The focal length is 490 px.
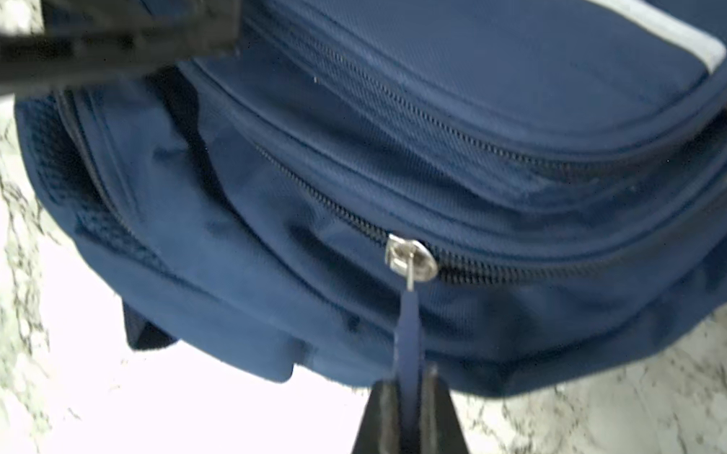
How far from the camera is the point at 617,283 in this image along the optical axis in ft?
0.474

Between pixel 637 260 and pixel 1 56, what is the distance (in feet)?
0.522

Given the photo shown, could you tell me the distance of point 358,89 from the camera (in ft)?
0.448

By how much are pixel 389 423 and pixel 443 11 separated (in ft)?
0.323

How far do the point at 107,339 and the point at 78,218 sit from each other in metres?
0.067

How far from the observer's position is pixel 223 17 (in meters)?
0.126

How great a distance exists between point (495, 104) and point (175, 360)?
16.2 centimetres

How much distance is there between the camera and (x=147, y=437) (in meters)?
0.212

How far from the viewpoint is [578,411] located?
0.180m

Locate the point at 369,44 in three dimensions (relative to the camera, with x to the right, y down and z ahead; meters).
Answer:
(0.002, -0.048, 0.130)

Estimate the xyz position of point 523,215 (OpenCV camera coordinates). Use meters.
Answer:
(0.044, -0.003, 0.129)

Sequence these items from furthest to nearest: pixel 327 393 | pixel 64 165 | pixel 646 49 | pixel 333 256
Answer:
pixel 327 393 > pixel 64 165 > pixel 333 256 > pixel 646 49

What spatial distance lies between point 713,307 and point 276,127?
15.4cm

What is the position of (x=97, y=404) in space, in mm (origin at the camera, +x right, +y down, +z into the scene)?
(-104, 63, 219)

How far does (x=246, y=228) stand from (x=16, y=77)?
73 millimetres

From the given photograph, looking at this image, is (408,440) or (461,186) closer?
(408,440)

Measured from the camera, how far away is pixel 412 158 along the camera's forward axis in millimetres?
135

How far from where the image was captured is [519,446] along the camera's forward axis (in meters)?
0.183

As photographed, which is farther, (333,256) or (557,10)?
(333,256)

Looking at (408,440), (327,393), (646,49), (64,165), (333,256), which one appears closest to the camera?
(408,440)

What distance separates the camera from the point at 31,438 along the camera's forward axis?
223 millimetres

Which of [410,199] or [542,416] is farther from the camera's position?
[542,416]

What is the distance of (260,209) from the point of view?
15.5 centimetres
